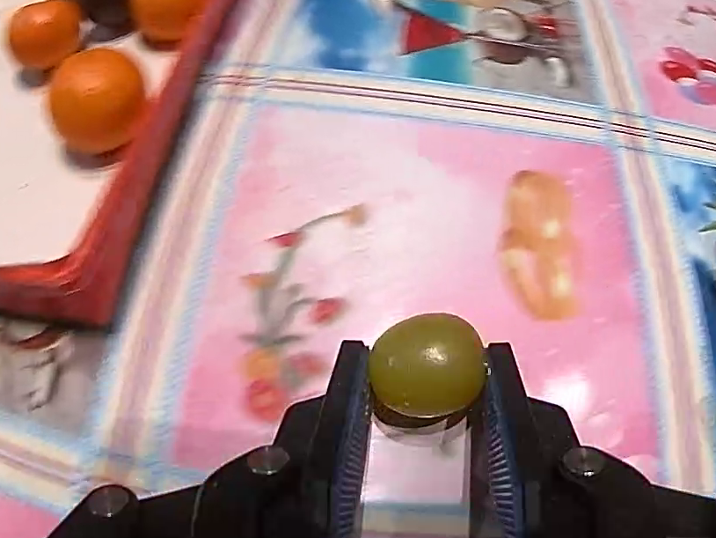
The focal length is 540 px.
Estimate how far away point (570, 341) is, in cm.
14.4
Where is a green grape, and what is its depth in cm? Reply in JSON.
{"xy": [428, 375], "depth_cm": 10.9}
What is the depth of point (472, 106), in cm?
19.4
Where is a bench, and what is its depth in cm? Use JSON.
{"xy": [415, 195], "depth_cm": 16.7}
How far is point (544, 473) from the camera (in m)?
0.08
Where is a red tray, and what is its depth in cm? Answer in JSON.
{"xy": [142, 186], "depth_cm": 13.8}
